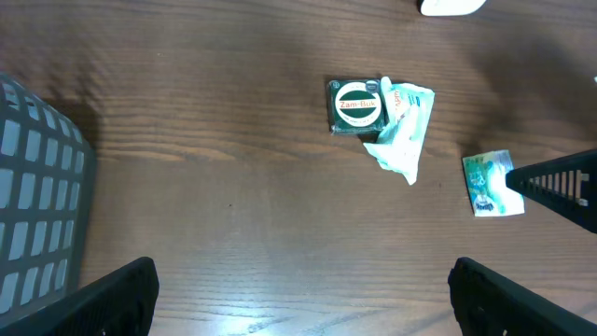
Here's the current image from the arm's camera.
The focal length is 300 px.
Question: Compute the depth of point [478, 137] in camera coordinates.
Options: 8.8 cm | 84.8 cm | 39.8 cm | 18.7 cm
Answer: 39.8 cm

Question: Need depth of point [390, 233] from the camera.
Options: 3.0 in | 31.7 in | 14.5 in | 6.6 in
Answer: 14.5 in

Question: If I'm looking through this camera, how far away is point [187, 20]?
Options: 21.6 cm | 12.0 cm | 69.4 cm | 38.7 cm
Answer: 38.7 cm

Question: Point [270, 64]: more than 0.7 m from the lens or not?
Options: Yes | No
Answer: No

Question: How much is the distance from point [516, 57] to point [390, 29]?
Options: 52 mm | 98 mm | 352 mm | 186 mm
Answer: 186 mm

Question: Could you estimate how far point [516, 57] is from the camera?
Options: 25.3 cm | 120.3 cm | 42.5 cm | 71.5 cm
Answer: 42.5 cm

